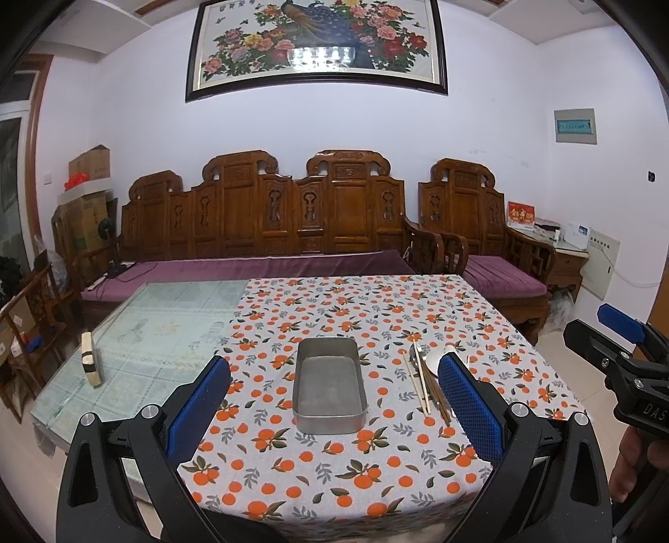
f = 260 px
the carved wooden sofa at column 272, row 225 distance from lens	1.5 m
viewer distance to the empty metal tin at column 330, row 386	0.5 m
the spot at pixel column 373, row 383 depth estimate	0.5 m
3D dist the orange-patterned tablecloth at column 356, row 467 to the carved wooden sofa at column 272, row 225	1.4 m
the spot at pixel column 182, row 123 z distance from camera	1.3 m
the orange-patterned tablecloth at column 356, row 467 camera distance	0.3 m
